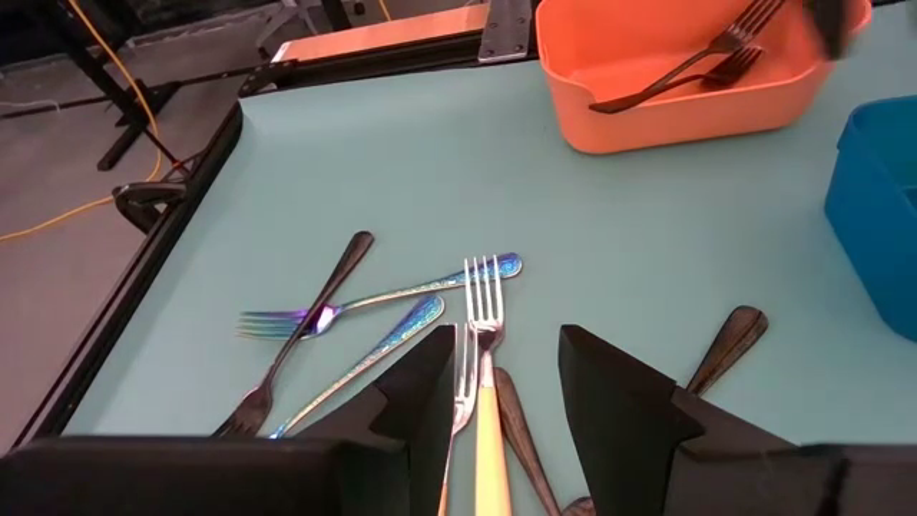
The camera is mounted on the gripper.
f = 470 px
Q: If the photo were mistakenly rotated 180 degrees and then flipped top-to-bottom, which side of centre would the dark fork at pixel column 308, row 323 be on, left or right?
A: Right
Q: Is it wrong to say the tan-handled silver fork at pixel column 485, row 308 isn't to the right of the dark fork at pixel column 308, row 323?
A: Yes
